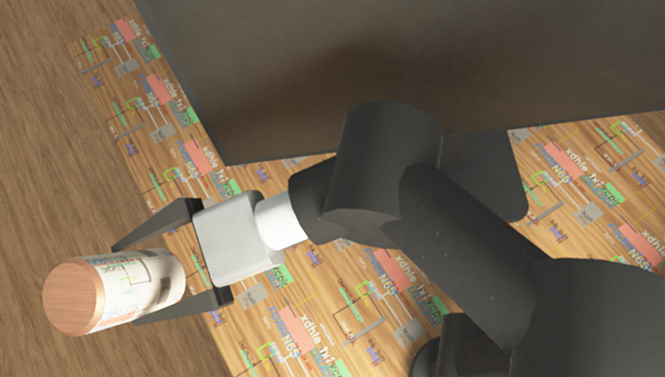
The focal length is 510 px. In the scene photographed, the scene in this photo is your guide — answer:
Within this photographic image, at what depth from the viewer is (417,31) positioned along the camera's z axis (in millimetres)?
450

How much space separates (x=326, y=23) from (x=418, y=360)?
1.377 feet

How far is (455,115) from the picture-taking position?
1.940 ft

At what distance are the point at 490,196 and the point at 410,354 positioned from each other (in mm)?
254

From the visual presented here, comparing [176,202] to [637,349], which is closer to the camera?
[637,349]

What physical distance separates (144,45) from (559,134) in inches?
28.10

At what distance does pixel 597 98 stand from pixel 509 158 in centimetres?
18.1

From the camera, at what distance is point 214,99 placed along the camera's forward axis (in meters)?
0.507

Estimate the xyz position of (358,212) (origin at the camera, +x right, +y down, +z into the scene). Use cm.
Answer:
(1.8, 1.7, 35.9)

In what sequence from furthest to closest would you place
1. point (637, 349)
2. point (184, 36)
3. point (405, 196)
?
1. point (184, 36)
2. point (405, 196)
3. point (637, 349)

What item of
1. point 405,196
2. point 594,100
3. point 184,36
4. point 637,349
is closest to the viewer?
point 637,349

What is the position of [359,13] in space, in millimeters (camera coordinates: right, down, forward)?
(22, -146, 421)

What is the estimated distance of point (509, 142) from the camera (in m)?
0.770

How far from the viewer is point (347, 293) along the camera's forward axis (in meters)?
0.700

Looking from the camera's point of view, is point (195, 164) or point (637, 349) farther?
point (195, 164)

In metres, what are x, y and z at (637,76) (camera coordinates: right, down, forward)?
(0.338, -0.124, 0.561)

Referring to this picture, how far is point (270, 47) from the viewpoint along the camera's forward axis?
0.447 m

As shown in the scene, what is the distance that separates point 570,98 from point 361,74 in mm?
263

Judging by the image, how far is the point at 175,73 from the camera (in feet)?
1.523

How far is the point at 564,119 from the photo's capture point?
2.077 feet

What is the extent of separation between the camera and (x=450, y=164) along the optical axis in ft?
2.421

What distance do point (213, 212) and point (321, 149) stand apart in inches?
8.85
